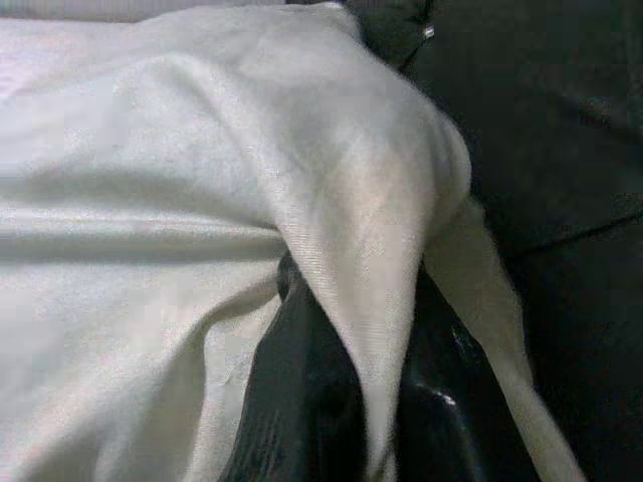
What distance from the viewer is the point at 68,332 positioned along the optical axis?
0.10 metres

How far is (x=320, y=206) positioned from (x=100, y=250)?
0.206ft

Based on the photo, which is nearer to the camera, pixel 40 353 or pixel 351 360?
pixel 351 360

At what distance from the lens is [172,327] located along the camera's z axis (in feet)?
0.31

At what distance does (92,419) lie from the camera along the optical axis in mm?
83

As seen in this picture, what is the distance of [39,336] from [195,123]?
0.06 m

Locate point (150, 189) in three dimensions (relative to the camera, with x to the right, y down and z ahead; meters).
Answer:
(-0.042, -0.012, 0.101)

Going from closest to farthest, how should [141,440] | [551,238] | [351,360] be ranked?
1. [351,360]
2. [141,440]
3. [551,238]

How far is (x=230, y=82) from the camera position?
9.6 centimetres

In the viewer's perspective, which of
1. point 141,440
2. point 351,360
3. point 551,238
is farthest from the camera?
point 551,238

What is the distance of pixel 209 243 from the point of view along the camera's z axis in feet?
0.33

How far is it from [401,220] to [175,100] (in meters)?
0.07

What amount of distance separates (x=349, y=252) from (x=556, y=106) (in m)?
0.20

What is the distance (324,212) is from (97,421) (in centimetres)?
6.2

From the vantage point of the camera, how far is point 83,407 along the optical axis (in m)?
0.08

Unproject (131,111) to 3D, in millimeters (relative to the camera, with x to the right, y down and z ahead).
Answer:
(-50, -33, 108)

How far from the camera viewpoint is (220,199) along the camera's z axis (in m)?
0.10

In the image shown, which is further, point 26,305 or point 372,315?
point 26,305

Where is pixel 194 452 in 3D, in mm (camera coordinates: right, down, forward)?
(-25, 42, 82)

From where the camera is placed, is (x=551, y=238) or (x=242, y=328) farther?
(x=551, y=238)

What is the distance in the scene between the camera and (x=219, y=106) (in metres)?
0.09

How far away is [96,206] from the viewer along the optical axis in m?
0.10

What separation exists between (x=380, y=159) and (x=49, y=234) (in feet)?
0.28
